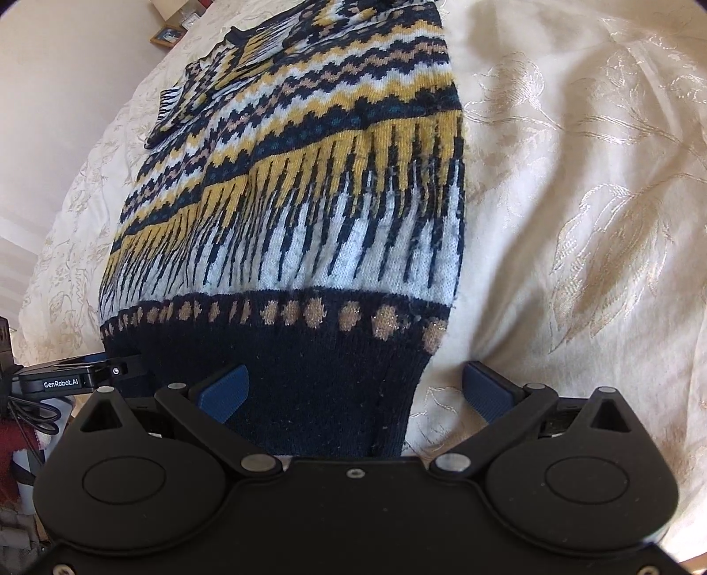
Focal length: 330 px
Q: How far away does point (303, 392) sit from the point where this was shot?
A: I'd estimate 14.4 centimeters.
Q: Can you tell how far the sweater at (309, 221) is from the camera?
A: Looks like 15.9 centimeters.
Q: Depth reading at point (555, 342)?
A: I'd say 10.7 centimeters.
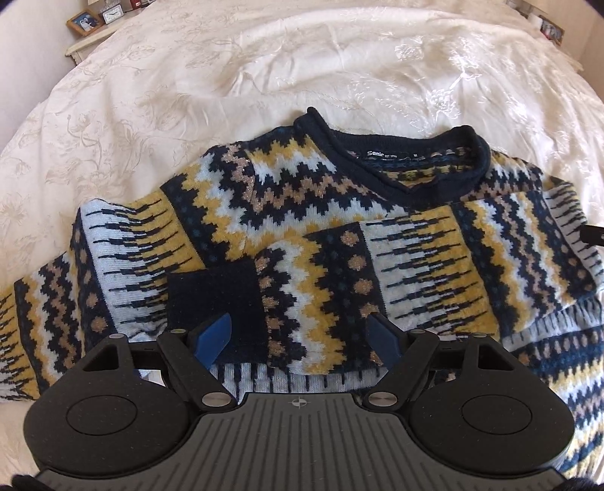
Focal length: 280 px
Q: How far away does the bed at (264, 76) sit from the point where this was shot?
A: I'd estimate 28.7 centimeters.
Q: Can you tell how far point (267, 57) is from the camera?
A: Looks like 31.3 centimeters.
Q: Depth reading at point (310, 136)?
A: I'd say 23.4 centimeters.
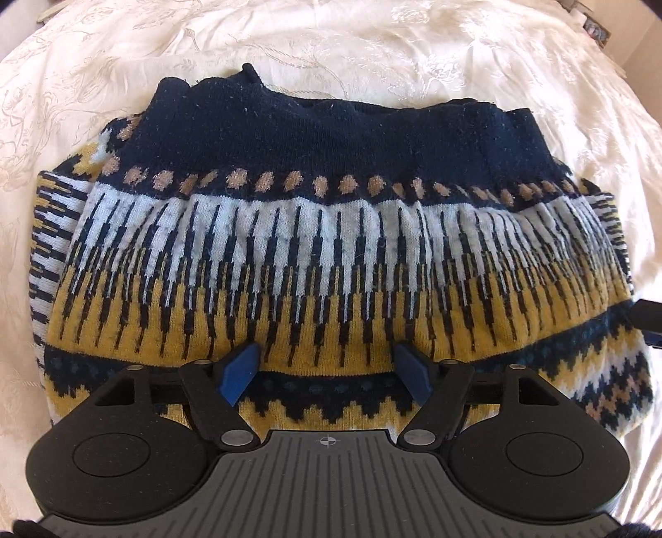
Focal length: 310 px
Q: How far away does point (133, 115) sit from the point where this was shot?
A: I'd estimate 15.0 centimeters.
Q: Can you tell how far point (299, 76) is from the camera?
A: Looks like 19.3 centimeters.
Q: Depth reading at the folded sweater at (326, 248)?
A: I'd say 14.3 centimeters.
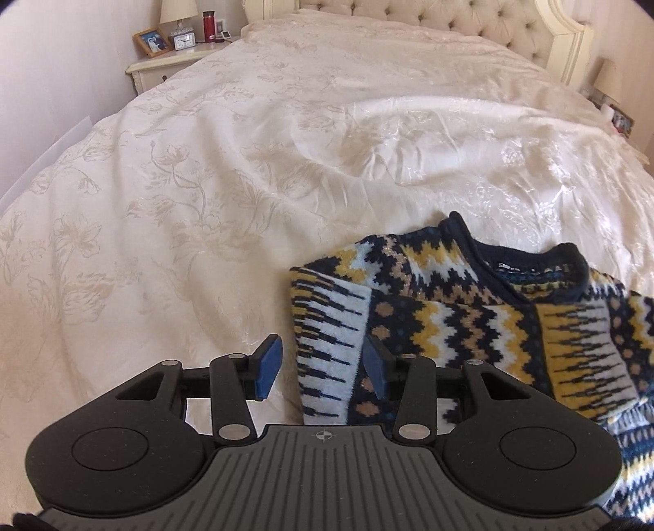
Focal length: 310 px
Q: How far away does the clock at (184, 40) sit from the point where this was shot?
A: I'd estimate 106.3 centimeters.
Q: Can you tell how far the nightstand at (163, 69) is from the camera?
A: Looks like 106.2 centimeters.
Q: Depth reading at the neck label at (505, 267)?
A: I'd say 26.5 centimeters.
